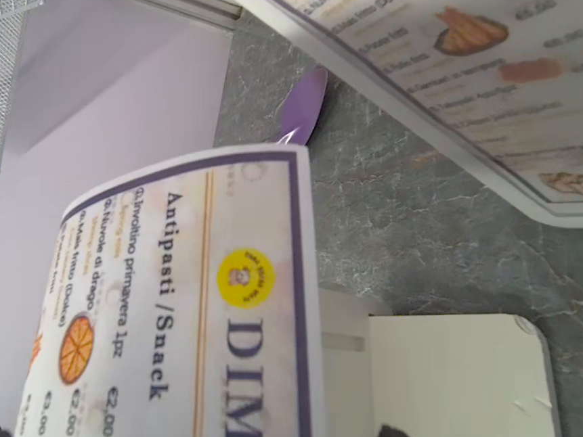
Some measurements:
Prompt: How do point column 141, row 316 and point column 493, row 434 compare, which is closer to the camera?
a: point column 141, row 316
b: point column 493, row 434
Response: a

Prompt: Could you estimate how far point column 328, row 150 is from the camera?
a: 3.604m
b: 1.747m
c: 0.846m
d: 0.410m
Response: d

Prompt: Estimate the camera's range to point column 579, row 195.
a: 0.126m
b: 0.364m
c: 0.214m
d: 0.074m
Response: c

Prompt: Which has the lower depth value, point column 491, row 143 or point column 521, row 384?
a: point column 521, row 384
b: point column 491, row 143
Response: b

